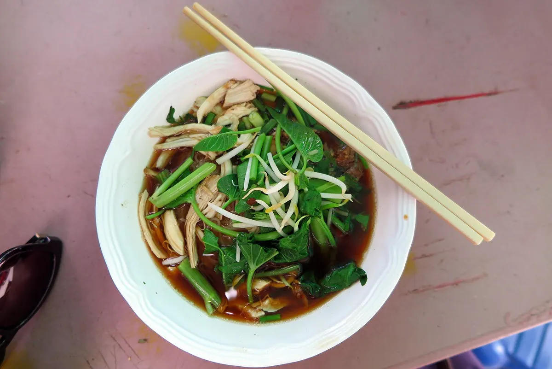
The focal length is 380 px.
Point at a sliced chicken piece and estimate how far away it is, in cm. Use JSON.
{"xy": [193, 218], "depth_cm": 24.8}
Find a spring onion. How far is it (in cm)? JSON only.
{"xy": [183, 185], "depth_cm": 24.2}
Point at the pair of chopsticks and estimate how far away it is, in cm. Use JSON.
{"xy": [344, 128], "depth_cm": 22.3}
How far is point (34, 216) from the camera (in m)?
0.27
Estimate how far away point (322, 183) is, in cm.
23.9
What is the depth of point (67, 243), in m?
0.27
